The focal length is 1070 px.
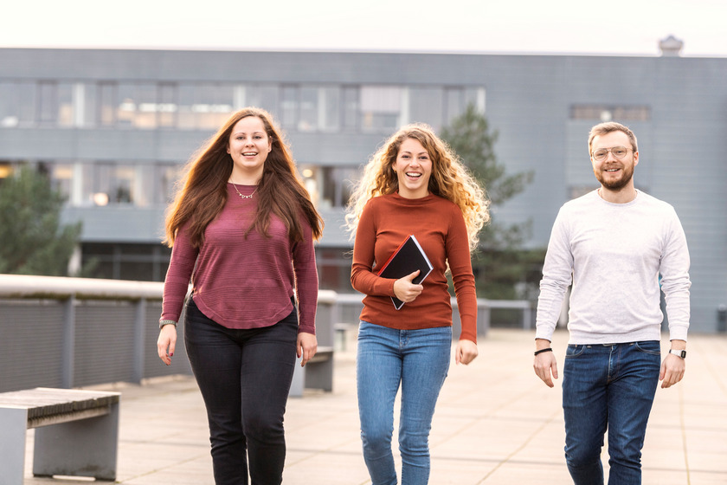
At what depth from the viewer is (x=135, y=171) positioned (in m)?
48.0

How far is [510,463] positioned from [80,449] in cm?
307

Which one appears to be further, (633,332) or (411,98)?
(411,98)

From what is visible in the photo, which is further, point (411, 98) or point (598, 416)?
point (411, 98)

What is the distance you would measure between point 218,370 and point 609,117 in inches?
1742

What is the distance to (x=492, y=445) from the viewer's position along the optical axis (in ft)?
28.8

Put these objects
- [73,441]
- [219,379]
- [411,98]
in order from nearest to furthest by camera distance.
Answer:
[219,379] → [73,441] → [411,98]

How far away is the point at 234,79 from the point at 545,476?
138 feet

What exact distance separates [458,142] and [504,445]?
35303 millimetres

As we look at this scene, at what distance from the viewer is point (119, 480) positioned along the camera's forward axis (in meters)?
6.63

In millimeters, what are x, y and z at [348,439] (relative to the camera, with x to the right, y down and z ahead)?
(-126, 1637, 8883)

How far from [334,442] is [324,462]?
106 cm

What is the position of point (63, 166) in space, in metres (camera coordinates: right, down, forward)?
(-13.53, -3.42, 48.19)

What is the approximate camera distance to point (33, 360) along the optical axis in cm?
998

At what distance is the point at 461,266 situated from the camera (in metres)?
4.91

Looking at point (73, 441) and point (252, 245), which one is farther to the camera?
point (73, 441)

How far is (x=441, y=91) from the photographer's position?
4691cm

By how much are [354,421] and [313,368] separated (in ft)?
9.83

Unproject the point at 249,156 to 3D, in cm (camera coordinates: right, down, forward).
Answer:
(-51, -39, 483)

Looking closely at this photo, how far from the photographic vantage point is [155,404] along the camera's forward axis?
11023 millimetres

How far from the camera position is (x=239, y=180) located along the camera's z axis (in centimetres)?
492

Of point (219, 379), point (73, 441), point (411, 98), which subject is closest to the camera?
point (219, 379)

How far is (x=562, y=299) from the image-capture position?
504 centimetres
